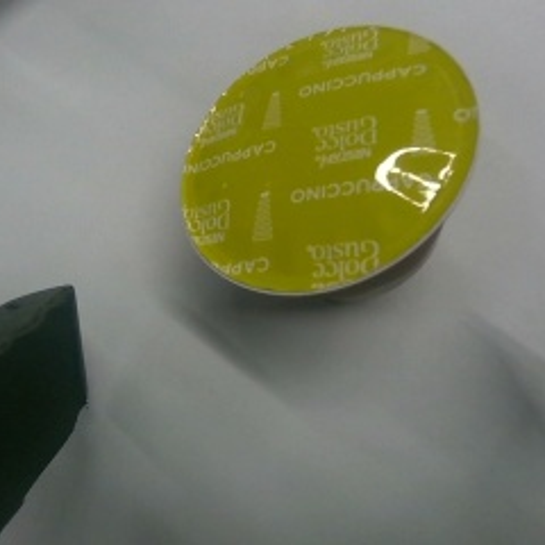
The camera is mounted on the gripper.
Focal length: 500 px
- Report the depth value at the yellow-green foil lid @ x=332, y=151. Answer in mm.
- I'd estimate 81 mm.
- Estimate the yellow-green foil lid @ x=332, y=151's real width, not how big it looks in the image. Answer in mm.
- 52 mm
